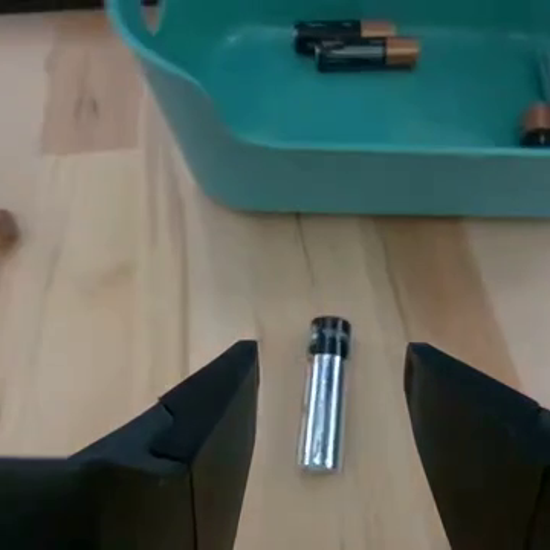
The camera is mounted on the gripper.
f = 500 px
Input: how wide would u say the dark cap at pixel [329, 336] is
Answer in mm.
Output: 14 millimetres
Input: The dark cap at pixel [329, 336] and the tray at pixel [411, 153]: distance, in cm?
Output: 6.5 centimetres
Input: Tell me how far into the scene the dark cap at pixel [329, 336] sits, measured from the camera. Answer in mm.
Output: 167 millimetres
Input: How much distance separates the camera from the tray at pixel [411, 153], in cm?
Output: 15.4 centimetres
